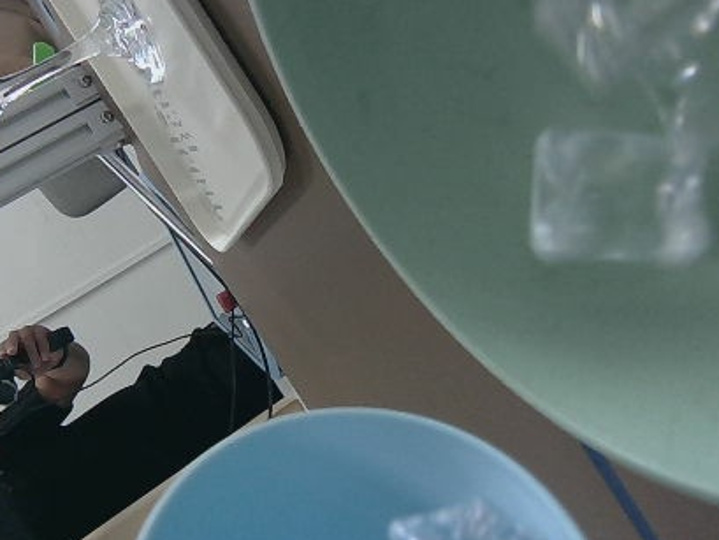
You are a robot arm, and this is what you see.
Looking through the camera, the surface at 282,435 is about 0.6ft away.
The z-distance from the camera to the surface at 2,11 is 4.1ft.
In the real scene, the surface at 197,394 and the surface at 106,282 are separated by 3.3ft, point to point.
The distance between the lens and the surface at 197,394 is 5.3ft.
The additional distance from the camera to the surface at 118,468, beyond the surface at 29,124, is 3.1ft.
